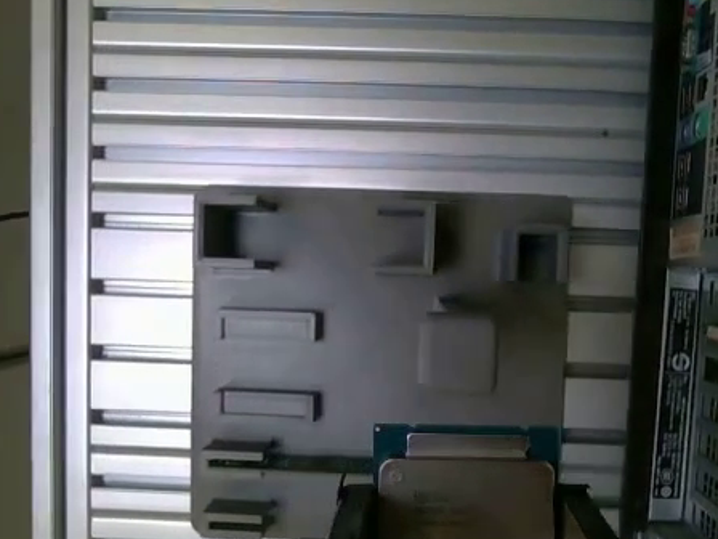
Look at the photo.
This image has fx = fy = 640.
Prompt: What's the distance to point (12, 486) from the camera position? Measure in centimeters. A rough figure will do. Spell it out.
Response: one hundred twenty-nine centimetres

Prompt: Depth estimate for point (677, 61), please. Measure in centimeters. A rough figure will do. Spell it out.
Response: thirty-four centimetres

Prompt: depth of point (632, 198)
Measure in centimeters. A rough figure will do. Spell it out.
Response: thirty-six centimetres

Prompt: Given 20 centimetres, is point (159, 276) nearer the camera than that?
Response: no

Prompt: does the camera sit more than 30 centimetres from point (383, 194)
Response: yes

